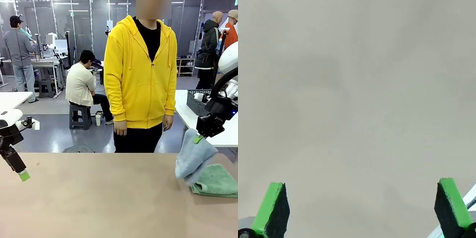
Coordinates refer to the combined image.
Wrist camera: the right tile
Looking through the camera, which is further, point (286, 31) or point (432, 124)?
point (432, 124)

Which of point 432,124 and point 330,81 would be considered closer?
point 330,81

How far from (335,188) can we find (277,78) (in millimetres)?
149

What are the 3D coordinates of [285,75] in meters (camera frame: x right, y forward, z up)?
(-0.081, 0.295, 0.050)

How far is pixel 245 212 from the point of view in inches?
12.40

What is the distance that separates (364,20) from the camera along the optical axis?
296 mm

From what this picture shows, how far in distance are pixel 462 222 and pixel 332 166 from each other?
23.1cm

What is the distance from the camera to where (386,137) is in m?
0.32

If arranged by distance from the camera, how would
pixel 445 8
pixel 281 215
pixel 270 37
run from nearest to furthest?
pixel 281 215, pixel 270 37, pixel 445 8

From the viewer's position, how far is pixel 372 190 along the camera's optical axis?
1.093 ft

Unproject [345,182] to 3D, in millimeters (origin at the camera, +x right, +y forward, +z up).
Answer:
(-14, 326, -79)

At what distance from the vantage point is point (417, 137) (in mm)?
329

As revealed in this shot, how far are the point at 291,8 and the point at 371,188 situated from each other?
0.781ft

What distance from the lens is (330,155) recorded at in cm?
31.8

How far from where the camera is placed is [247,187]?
0.31m

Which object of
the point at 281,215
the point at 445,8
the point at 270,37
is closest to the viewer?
the point at 281,215

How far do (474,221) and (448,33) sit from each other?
26.6cm

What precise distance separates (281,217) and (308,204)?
207mm

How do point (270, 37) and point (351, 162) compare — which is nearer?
point (270, 37)

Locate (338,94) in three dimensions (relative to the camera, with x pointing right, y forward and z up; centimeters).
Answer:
(-2.1, 30.7, 2.8)

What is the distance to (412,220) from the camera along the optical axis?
0.35 m

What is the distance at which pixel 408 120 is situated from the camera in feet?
1.06

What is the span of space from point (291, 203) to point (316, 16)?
0.23 meters
